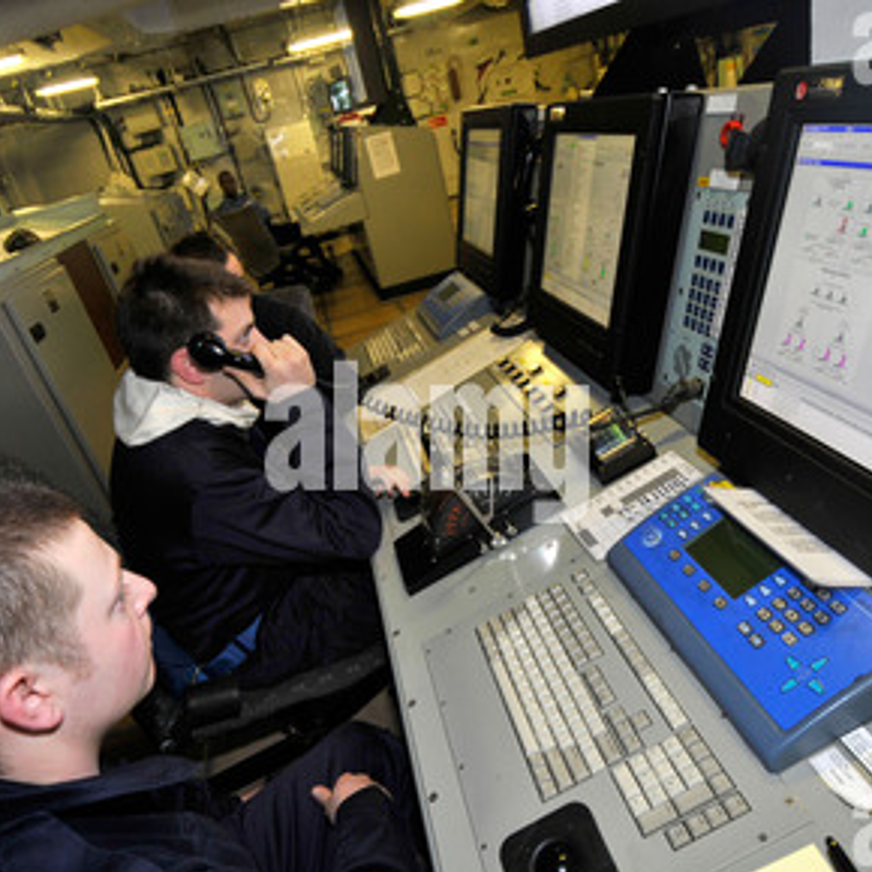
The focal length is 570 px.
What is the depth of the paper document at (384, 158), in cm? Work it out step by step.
Endpoints: (376, 133), (388, 178)
True size ≈ 35.6 cm
Size in the image = √((388 - 376)² + (178 - 133)²) = 47 px
Depth = focal length · true size / size in the image = 570 · 35.6 / 47 = 431.7 cm
